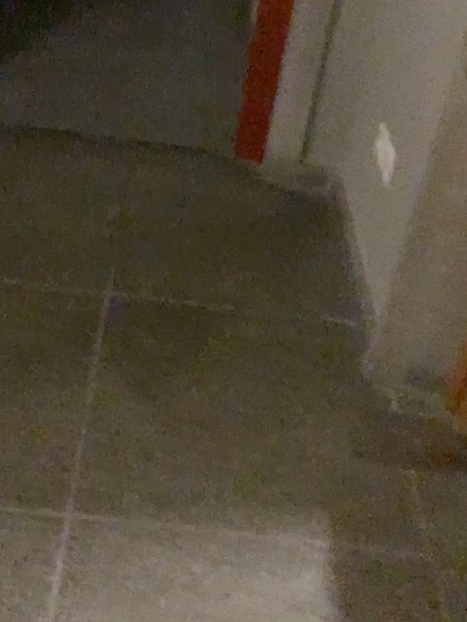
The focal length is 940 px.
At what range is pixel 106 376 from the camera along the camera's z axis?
80.5 inches

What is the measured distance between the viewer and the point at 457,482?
197cm

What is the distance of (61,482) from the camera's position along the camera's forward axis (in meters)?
1.80

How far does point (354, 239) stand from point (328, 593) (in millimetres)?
1067

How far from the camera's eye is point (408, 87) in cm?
226

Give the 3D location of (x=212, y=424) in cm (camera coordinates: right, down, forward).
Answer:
(-4, 24, 198)

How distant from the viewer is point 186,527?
5.78ft

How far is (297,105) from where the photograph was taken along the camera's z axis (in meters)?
2.73

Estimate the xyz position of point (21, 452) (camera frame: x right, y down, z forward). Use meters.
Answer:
(-0.41, 0.27, 1.84)

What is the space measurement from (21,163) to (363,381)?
1224mm

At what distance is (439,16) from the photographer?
1969mm

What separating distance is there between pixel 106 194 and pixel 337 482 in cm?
115

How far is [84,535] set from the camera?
67.3 inches

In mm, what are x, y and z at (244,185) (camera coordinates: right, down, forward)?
(32, -378, 2820)

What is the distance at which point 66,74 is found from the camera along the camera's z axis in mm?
3247

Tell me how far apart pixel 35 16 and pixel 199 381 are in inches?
85.2
